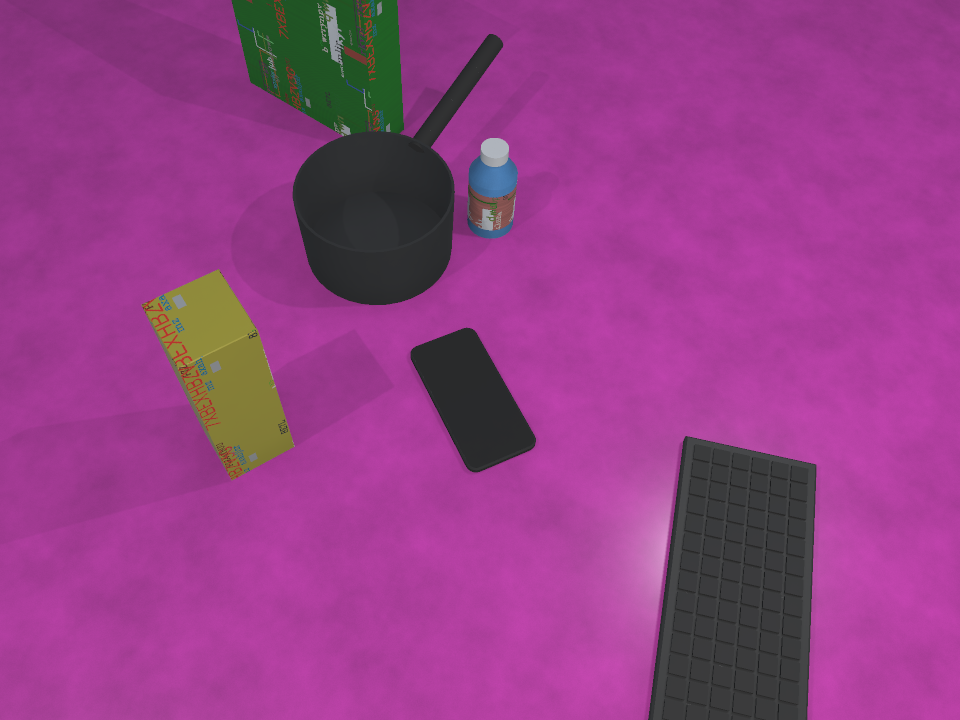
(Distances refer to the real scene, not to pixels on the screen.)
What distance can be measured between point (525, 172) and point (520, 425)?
0.352 metres

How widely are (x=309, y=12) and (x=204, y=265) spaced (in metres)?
0.300

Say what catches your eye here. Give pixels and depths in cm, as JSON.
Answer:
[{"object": "bottle", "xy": [492, 190], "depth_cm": 97.3}, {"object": "phone", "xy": [472, 400], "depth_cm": 91.9}]

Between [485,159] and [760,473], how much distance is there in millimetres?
426

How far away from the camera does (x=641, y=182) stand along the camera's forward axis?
109.6 centimetres

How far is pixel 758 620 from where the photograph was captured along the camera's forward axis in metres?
0.804

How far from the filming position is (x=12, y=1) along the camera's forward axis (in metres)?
1.233

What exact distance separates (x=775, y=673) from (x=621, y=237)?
1.647 ft

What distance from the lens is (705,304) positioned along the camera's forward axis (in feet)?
3.289

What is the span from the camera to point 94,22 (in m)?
1.216

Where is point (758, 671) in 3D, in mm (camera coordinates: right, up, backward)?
(240, -268, -777)

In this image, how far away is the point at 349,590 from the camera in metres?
0.820

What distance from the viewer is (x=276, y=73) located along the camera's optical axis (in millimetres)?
1111

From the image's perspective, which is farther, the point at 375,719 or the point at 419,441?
the point at 419,441

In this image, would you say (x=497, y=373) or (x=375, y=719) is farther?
(x=497, y=373)

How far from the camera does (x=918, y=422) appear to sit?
3.058 feet

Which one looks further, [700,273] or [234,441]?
[700,273]

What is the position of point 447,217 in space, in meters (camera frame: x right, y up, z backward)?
(-0.034, 0.148, -0.938)
